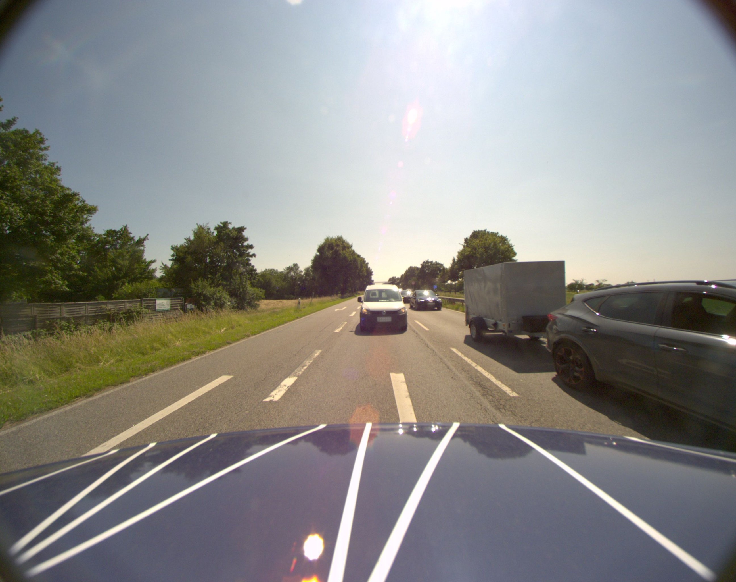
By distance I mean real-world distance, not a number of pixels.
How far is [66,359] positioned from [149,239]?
37.8 meters

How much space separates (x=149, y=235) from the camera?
3479 centimetres

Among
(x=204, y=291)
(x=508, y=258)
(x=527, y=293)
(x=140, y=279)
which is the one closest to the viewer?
(x=527, y=293)

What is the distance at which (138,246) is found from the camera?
33.6 metres

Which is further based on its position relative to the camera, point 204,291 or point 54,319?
point 204,291

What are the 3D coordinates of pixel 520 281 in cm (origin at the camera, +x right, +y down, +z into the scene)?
(372, -30, 637)

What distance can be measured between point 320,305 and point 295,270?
176 ft

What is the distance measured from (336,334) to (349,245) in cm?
4763

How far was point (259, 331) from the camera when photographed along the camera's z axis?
1087 cm

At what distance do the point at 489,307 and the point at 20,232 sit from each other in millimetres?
13724

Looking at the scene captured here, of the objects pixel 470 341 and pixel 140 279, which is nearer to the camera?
pixel 470 341

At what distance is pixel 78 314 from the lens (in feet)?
41.6

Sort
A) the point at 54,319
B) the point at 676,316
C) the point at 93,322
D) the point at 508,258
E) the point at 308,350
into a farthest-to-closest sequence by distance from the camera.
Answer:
the point at 508,258
the point at 93,322
the point at 54,319
the point at 308,350
the point at 676,316

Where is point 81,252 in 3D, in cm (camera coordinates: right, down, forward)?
(-1205, -172, 1083)

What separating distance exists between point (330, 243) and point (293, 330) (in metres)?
46.5

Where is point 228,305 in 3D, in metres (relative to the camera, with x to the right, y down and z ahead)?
(-13.71, 1.16, 25.14)

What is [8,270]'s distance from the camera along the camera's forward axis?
30.3 feet

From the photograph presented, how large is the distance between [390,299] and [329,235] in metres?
48.4

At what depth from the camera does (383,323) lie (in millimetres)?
9386

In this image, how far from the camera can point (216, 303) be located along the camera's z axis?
22.4 m

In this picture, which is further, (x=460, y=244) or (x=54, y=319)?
(x=460, y=244)

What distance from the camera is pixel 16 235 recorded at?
927cm

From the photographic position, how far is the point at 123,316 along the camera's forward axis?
14.9 m
